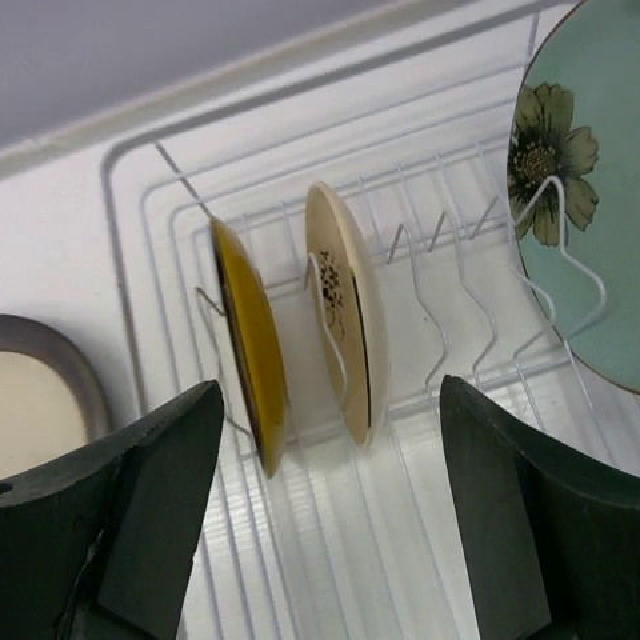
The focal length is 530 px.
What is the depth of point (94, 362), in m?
0.402
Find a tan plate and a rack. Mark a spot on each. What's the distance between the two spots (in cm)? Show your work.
Tan plate: pixel (244, 300), depth: about 24.9 cm
Rack: pixel (342, 547), depth: about 34.2 cm
Gap across the image: about 16.3 cm
Depth gap = 34.2 - 24.9 = 9.3 cm
Distance = sqrt(gap across the image^2 + depth gap^2) = sqrt(16.3^2 + 9.3^2) = 18.8 cm
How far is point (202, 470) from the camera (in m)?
0.129
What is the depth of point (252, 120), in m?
0.447
